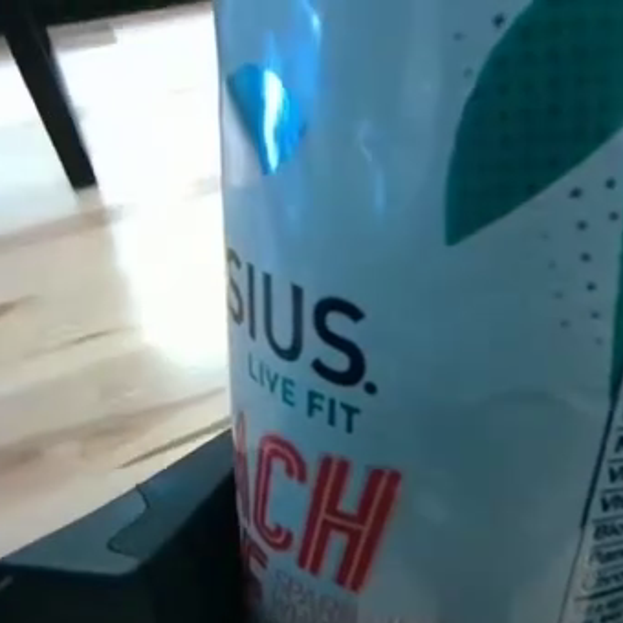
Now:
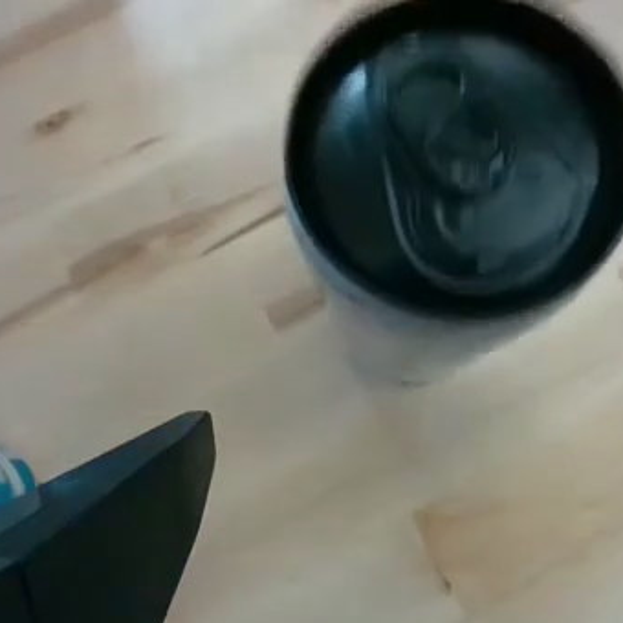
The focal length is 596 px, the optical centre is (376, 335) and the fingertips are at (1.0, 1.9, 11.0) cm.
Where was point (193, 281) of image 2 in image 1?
[88, 500]
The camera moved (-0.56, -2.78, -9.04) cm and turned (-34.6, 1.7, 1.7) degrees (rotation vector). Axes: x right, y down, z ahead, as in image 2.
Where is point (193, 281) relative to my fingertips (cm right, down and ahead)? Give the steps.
Match in image 1: (88, 500)
Lens distortion: small
Corrected for the turn = (88, 500) rotated by (34.6, -1.7, -1.7) degrees = (60, 137)
Disparity in y = 137 - 281 = -144 px
Pixels from centre = 137 - 335 = -198 px
Depth = (focal length × move down - pixels from centre × move ahead) / disparity = (596 × (-2.78) - (-198) × (-9.04)) / (-144) = (-1656.88 - 1789.92) / (-144) = -3446.8 / (-144) = 23.9 cm
Right of the camera = (x - centre x) × depth / focal length = (193 - 376) × 23.9 / 596 = -7.3 cm
Down from the camera = (y - centre y) × depth / focal length = (281 - 335) × 23.9 / 596 = -2.2 cm
From the fingertips = (right, down, depth) - fingertips = (-7.3, -2.2, 23.9) - (1.0, 1.9, 11.0) = (-8.3, -4.1, 12.9) cm
Would closing now pinch that exact spot? no
